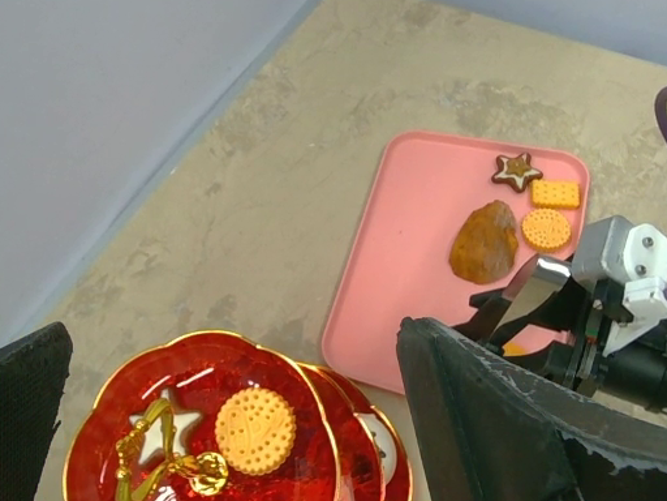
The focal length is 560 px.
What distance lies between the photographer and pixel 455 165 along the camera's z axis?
661 mm

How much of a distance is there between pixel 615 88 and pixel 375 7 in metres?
0.333

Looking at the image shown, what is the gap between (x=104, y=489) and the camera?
31.1 cm

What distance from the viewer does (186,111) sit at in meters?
0.737

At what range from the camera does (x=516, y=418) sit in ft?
0.305

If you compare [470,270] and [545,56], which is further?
[545,56]

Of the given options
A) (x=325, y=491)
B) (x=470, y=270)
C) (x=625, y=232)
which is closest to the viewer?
(x=325, y=491)

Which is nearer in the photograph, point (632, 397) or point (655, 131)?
point (632, 397)

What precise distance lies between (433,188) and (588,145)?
177mm

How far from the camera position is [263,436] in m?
0.319

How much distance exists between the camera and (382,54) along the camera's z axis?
0.759 m

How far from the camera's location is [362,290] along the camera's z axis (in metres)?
0.605

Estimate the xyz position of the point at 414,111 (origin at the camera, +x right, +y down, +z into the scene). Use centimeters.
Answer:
(9.9, -17.3, 70.7)

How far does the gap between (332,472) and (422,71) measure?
1.860 ft

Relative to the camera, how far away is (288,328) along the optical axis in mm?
598

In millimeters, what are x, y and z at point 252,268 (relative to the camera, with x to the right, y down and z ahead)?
(-95, 20, 637)

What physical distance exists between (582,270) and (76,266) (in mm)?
568

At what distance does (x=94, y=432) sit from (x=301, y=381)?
12.9 centimetres

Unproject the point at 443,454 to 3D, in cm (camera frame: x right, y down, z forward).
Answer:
(2.4, 4.6, 13.0)

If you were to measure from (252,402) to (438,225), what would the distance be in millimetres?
361

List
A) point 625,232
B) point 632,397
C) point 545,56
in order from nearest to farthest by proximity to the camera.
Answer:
point 625,232, point 632,397, point 545,56

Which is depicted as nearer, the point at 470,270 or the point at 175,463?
the point at 175,463

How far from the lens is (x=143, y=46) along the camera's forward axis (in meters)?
0.636
